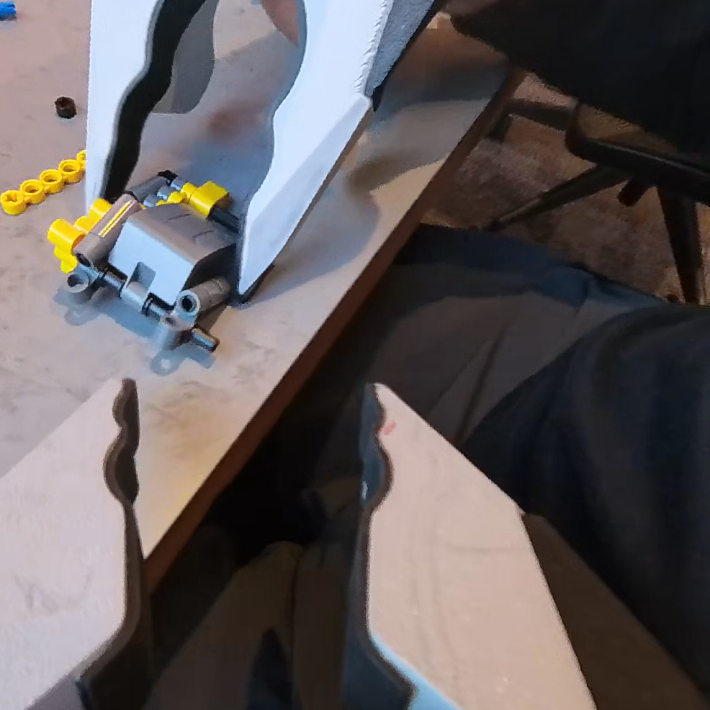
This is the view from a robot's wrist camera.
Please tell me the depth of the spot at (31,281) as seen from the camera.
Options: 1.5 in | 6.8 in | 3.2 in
6.8 in

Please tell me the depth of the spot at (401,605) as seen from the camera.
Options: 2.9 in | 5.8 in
2.9 in

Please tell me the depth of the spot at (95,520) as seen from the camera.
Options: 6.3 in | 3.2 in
3.2 in

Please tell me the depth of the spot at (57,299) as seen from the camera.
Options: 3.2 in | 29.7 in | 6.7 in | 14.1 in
6.7 in

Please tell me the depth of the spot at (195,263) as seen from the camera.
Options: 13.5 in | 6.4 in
6.4 in

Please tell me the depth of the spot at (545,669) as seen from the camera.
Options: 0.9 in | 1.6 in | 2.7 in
2.7 in

